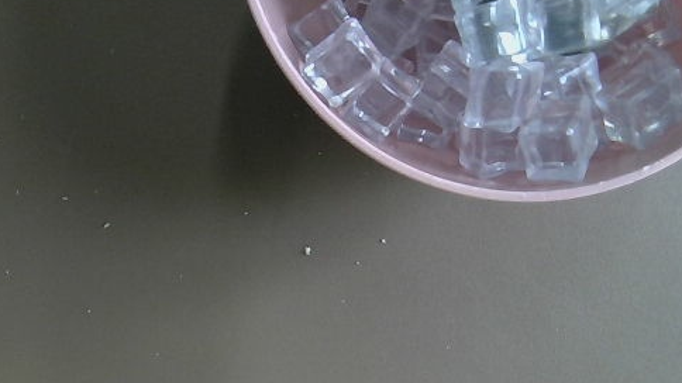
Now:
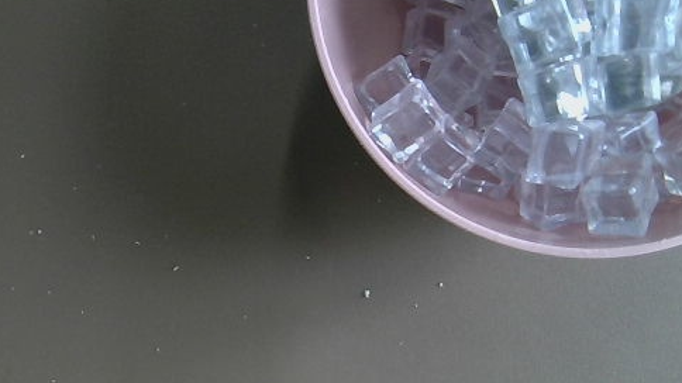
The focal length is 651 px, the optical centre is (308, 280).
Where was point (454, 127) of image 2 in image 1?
[392, 71]
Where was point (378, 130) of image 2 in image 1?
[312, 72]
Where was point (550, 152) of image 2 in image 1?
[488, 96]
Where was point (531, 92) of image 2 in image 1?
[469, 31]
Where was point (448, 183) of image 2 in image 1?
[386, 130]
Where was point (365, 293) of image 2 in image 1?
[306, 250]
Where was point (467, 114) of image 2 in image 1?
[406, 60]
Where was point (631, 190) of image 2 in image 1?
[569, 131]
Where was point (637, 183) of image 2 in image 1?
[575, 125]
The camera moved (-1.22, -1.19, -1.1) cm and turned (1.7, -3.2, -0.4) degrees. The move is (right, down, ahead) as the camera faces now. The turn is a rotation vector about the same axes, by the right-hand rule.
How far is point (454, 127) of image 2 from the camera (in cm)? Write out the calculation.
Same point in image 1: (392, 71)
Lens distortion: small
With the camera's turn undone = (392, 71) rotated by (-1.7, 3.2, 0.4) degrees = (430, 91)
Disparity in y = 91 - 127 = -36 px
Pixels from centre = 91 - 280 = -189 px
Depth = (focal length * move down - pixels from centre * move ahead) / disparity = (651 * (-1.19) - (-189) * (-1.1)) / (-36) = (-774.69 - 207.9) / (-36) = -982.59 / (-36) = 27.3 cm
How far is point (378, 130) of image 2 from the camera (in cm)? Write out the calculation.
Same point in image 1: (312, 72)
Lens distortion: small
With the camera's turn undone = (312, 72) rotated by (-1.7, 3.2, 0.4) degrees = (350, 93)
Disparity in y = 93 - 130 = -37 px
Pixels from centre = 93 - 280 = -187 px
Depth = (focal length * move down - pixels from centre * move ahead) / disparity = (651 * (-1.19) - (-187) * (-1.1)) / (-37) = (-774.69 - 205.7) / (-37) = -980.39 / (-37) = 26.5 cm
